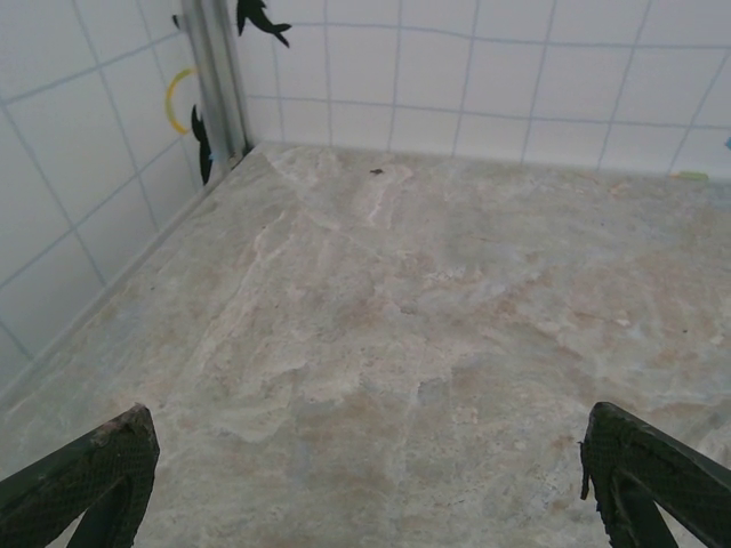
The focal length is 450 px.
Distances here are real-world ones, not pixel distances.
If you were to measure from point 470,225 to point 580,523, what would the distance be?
236 mm

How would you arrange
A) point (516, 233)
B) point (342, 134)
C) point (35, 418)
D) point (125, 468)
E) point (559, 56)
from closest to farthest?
point (125, 468), point (35, 418), point (516, 233), point (559, 56), point (342, 134)

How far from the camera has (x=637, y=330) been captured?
285mm

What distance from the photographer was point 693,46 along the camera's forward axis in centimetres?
39.4

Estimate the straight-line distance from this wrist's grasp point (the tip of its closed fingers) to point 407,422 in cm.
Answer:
15.4

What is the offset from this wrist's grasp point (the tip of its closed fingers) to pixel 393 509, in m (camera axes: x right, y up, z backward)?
(0.012, -0.076, -0.111)

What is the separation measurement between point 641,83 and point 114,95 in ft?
1.569

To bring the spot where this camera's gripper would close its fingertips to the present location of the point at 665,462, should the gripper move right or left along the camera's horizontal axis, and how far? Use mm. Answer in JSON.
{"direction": "right", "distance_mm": 46}

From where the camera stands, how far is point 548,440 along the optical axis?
230mm

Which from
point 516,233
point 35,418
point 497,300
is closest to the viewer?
point 35,418

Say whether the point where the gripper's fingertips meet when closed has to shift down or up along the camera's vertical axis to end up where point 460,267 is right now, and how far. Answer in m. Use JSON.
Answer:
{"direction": "up", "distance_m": 0.039}

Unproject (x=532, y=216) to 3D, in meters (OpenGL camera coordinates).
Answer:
(0.146, 0.052, -0.386)

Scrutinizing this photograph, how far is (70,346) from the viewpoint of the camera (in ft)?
0.947

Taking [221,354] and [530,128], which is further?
[530,128]

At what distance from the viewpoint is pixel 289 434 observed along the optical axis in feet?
0.779

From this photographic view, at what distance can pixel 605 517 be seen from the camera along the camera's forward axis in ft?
0.287

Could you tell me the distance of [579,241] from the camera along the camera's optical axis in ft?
1.173

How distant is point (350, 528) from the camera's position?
7.92 inches

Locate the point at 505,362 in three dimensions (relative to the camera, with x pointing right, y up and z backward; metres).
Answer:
(0.085, -0.052, -0.269)

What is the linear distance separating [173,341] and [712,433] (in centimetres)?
31.3

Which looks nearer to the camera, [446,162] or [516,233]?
[516,233]

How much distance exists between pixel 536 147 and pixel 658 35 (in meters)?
0.139

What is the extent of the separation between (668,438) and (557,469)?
166 millimetres

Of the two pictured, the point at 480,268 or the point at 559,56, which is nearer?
the point at 480,268

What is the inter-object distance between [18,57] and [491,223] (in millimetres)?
362

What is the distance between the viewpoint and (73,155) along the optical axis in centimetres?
34.4

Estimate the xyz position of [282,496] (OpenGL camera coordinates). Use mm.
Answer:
(-39, -105, -213)
